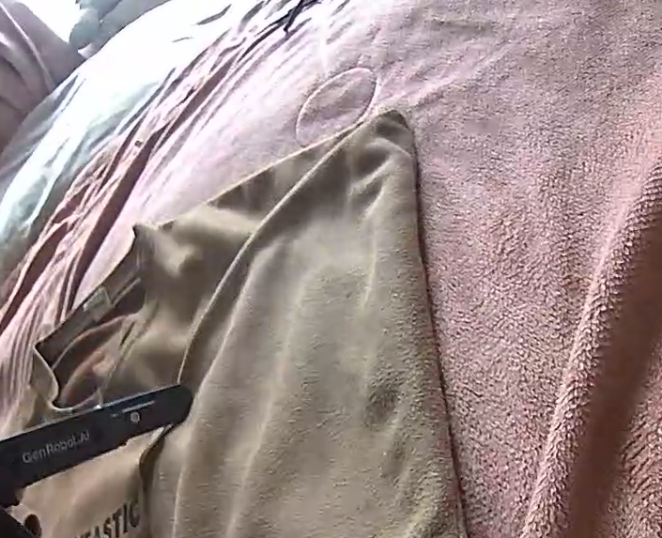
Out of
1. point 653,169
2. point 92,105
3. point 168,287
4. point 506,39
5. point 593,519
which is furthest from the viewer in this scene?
point 92,105

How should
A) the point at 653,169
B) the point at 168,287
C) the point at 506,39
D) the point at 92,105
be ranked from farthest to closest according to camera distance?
1. the point at 92,105
2. the point at 168,287
3. the point at 506,39
4. the point at 653,169

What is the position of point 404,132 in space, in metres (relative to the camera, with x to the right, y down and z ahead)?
(0.030, -0.062, 0.266)

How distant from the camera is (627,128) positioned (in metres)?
0.18

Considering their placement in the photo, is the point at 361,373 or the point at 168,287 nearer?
the point at 361,373

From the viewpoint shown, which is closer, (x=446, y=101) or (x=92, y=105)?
(x=446, y=101)

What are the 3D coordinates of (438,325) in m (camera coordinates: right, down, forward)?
(0.033, 0.017, 0.185)

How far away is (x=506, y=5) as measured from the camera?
0.908ft

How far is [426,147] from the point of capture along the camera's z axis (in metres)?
0.25

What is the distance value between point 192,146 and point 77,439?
32.5cm

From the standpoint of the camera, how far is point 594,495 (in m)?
0.12

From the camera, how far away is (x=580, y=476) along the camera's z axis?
0.398 ft

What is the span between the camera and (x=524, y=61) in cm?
24.6

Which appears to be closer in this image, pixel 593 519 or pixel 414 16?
pixel 593 519

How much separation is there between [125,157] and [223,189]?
0.39 meters

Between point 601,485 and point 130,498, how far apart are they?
23.1 cm

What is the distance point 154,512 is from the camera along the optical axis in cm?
24.7

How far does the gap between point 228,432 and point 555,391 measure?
0.13m

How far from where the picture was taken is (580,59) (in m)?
0.22

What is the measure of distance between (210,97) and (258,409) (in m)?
0.41

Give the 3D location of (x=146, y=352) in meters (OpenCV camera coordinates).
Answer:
(-0.110, 0.044, 0.347)

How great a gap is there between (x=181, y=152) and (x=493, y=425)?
422mm

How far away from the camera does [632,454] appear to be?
0.12 meters
